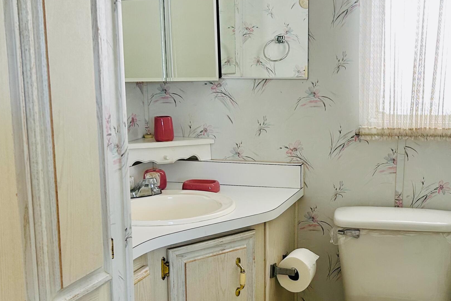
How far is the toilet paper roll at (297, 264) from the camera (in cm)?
211.8
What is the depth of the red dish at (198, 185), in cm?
238.0
